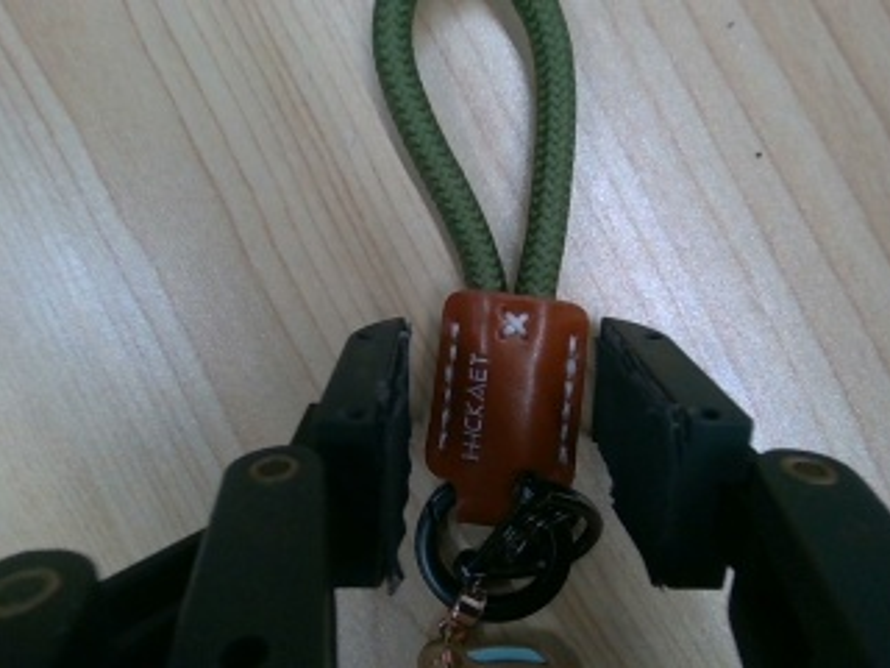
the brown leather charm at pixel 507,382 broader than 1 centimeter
Yes.
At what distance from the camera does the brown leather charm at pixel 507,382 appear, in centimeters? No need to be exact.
10 centimeters.
